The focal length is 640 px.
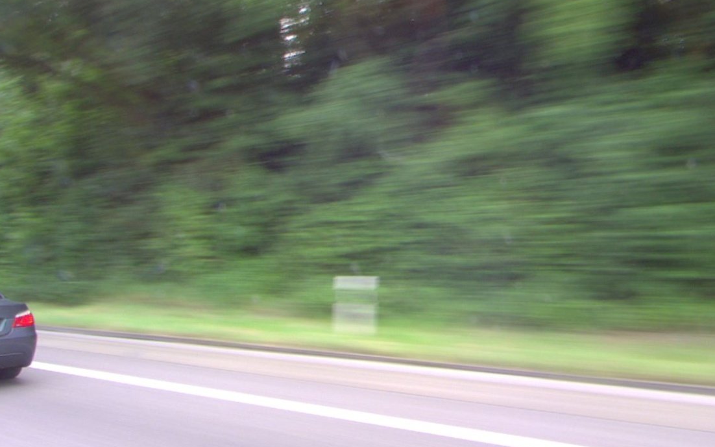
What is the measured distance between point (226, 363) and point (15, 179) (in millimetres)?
18014

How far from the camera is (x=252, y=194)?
17011 millimetres

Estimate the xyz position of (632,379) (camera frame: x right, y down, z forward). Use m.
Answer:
(3.41, 1.86, 7.45)

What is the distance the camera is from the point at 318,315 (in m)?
14.0

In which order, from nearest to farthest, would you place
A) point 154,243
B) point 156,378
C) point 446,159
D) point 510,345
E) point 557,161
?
1. point 156,378
2. point 510,345
3. point 557,161
4. point 446,159
5. point 154,243

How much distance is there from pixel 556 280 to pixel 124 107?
1705cm

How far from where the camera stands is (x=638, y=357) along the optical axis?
8.16 m

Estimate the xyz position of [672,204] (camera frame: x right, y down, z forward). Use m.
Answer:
(5.31, -0.32, 10.17)

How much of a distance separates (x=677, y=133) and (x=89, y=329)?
1302cm

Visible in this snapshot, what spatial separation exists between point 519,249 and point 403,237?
2983 mm

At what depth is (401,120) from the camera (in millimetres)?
15609

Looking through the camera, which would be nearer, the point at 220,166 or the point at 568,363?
the point at 568,363

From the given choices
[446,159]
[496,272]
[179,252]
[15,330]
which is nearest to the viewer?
[15,330]

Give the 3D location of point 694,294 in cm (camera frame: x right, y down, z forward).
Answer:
(550, 111, 972)

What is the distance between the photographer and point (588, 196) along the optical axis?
1091 centimetres

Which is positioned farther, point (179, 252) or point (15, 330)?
point (179, 252)

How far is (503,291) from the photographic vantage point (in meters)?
11.8

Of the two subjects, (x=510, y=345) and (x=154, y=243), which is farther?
(x=154, y=243)

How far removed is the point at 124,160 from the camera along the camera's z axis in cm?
2148

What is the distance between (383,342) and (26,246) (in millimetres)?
16894

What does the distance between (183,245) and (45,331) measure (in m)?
11.2

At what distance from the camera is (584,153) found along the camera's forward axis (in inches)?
417

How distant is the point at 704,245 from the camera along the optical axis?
950 cm
